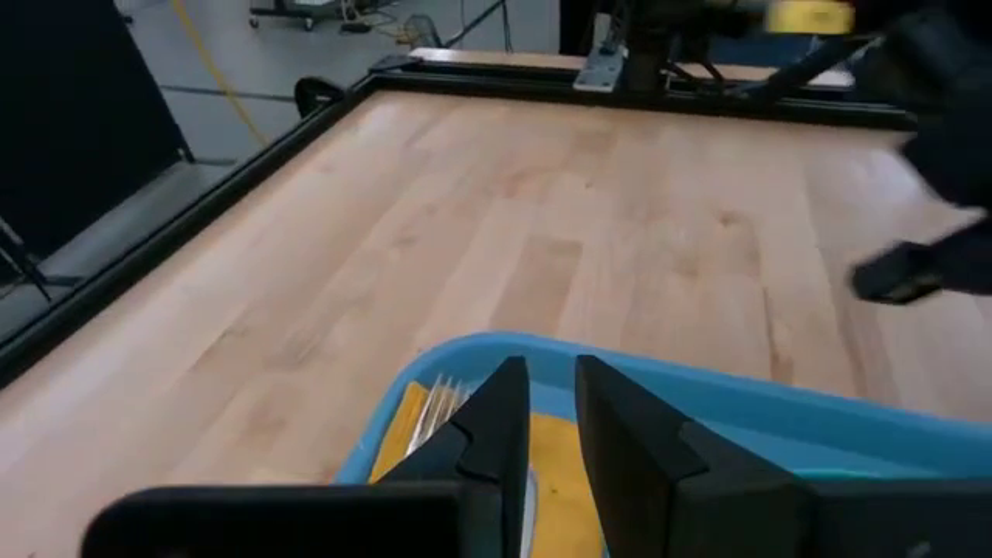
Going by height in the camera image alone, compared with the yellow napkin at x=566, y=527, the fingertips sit higher.
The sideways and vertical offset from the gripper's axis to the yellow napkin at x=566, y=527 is 2 cm right and 14 cm down.
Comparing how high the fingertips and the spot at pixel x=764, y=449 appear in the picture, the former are higher.
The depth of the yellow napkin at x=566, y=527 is 24 cm.
